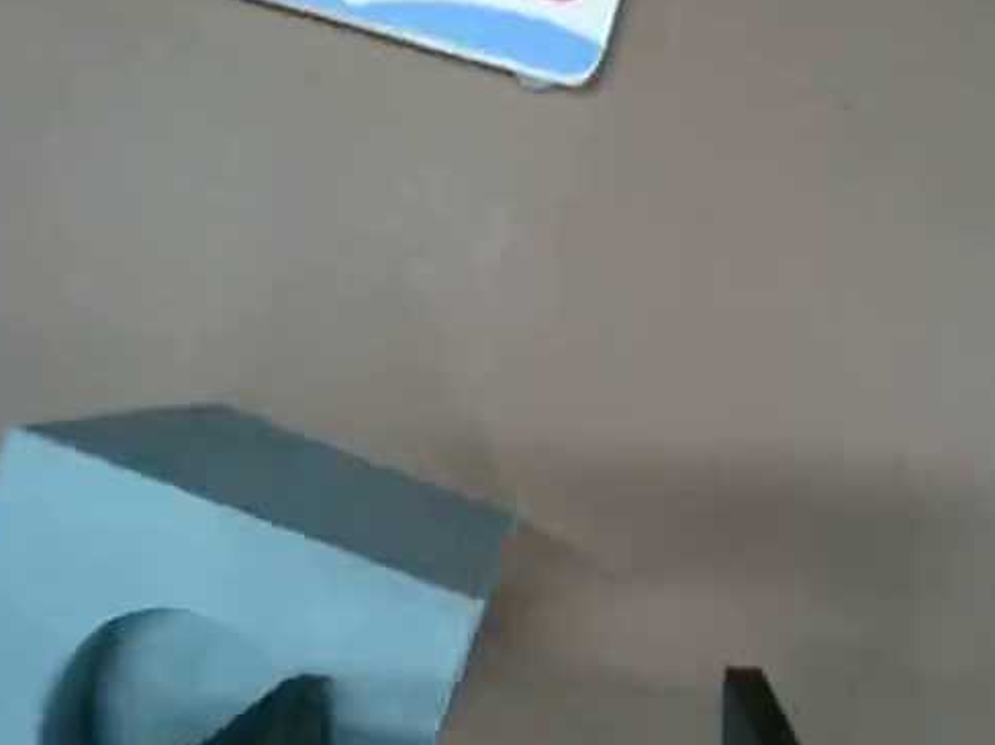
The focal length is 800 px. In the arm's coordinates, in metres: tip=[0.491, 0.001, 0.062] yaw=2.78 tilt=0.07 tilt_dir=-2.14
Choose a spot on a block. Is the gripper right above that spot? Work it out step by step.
Block: pixel (178, 558)
Going straight down, the gripper lands at: (540, 598)
Error right in the picture ~ -0.060 m
Error up in the picture ~ 0.030 m
Picture right, in the arm's axes = (cos(yaw), sin(yaw)) = (cos(2.78), sin(2.78)) = (-0.935, 0.354)
Picture up, in the arm's axes = (-sin(yaw), cos(yaw)) = (-0.354, -0.935)
Move = error right * picture right + error up * picture up = -0.060 * (-0.935, 0.354) + 0.030 * (-0.354, -0.935) = (0.045, -0.049) m
New position = tip + move = (0.491, 0.001) + (0.045, -0.049) = (0.536, -0.048) m
Length of the move = sqrt(0.045**2 + (-0.049)**2) = 0.067 m
Lined up (within 0.02 m)? 0.067 >= 0.02, so no
